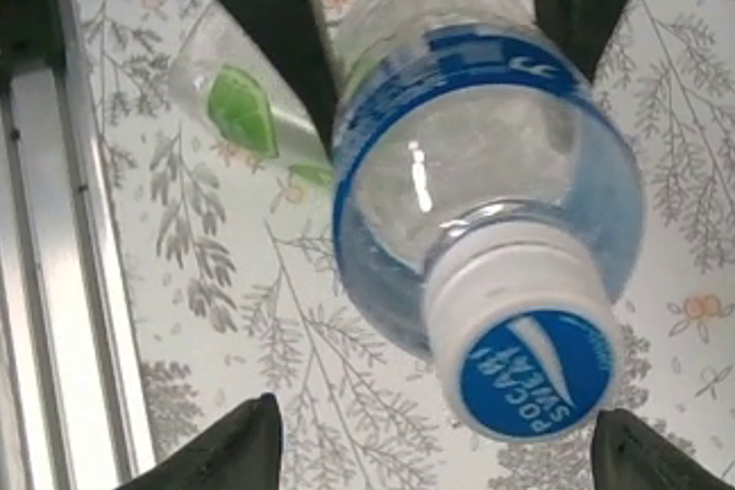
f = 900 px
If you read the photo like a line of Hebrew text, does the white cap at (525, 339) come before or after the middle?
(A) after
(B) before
B
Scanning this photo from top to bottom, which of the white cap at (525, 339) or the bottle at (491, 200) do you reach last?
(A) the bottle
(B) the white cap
B
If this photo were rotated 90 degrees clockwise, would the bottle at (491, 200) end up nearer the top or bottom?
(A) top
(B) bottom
B
